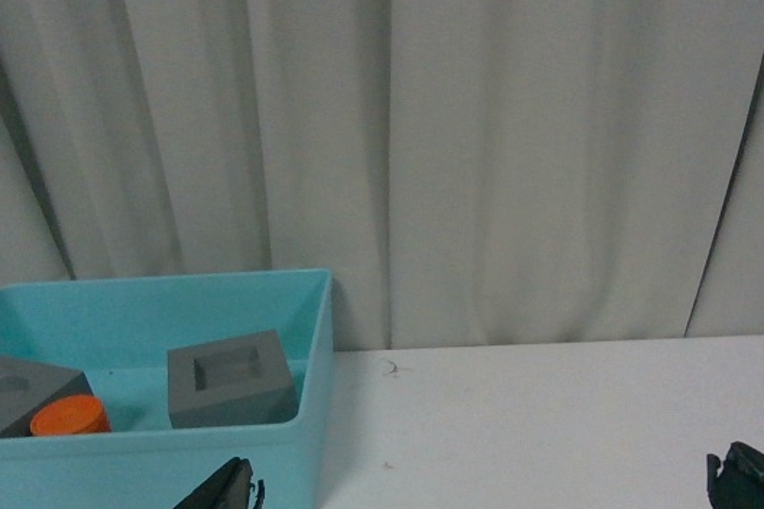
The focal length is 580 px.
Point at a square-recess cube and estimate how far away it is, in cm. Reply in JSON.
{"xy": [235, 381], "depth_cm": 44.9}
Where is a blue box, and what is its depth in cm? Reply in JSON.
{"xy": [106, 485], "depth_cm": 37.4}
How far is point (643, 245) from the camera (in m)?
0.558
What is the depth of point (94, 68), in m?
0.453
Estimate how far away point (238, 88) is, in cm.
47.0
